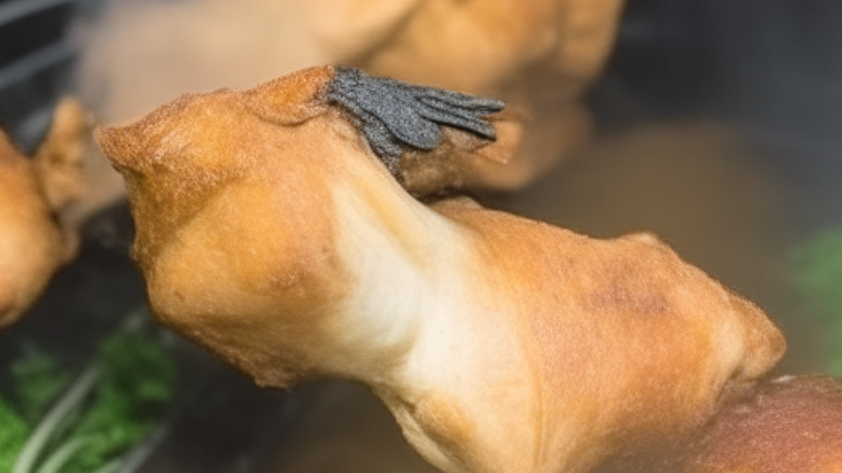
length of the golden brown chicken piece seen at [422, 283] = 8.9 cm
